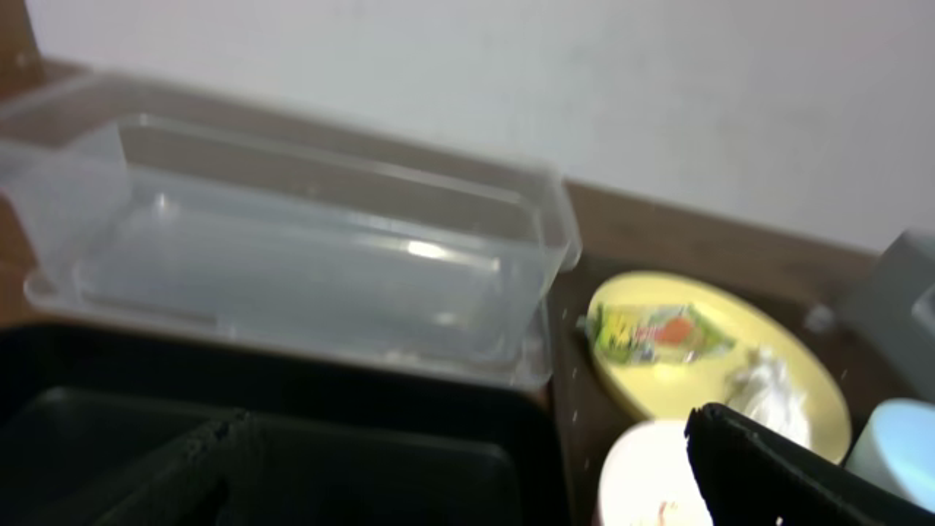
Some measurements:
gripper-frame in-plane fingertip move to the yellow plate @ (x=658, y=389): 5.1in to the right; 5.9in down
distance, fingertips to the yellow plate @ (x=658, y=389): 10.7in
